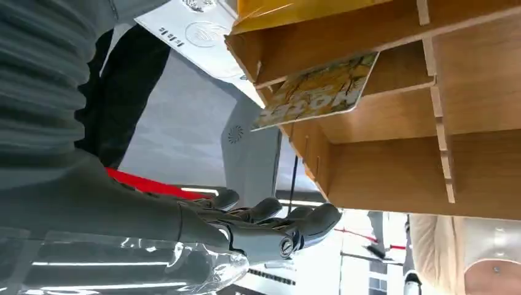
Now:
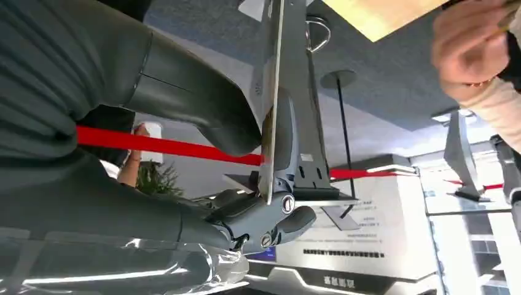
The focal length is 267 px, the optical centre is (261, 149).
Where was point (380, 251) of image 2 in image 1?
[293, 279]
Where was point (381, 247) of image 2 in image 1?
[294, 276]
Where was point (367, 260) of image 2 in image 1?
[279, 285]
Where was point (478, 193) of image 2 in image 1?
[384, 250]
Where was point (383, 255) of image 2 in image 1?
[294, 283]
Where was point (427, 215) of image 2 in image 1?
[342, 254]
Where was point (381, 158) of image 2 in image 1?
[316, 195]
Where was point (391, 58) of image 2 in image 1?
hidden
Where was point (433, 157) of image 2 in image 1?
hidden
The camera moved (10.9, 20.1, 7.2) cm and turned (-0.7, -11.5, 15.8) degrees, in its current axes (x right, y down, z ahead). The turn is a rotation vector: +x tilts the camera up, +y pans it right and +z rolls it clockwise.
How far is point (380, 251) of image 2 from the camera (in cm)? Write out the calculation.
In image 1: (293, 279)
Lens distortion: small
With the camera's turn undone = (293, 279) rotated by (0.7, 11.5, -15.8) degrees = (385, 261)
Parallax in y = 261 - 251 = 10 px
Pixels from centre = 261 - 149 = 112 px
Depth = (focal length * move down - pixels from centre * move ahead) / parallax = (267 * 20.1 - 112 * 7.2) / 10 = (5366.7 - 806.4) / 10 = 4560.3 / 10 = 456.0 cm
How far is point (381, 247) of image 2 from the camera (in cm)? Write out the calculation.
In image 1: (294, 276)
Lens distortion: small
With the camera's turn undone = (294, 276) rotated by (0.7, 11.5, -15.8) degrees = (385, 257)
Parallax in y = 257 - 247 = 10 px
Pixels from centre = 257 - 149 = 108 px
Depth = (focal length * move down - pixels from centre * move ahead) / parallax = (267 * 20.1 - 108 * 7.2) / 10 = (5366.7 - 777.6) / 10 = 4589.1 / 10 = 458.9 cm
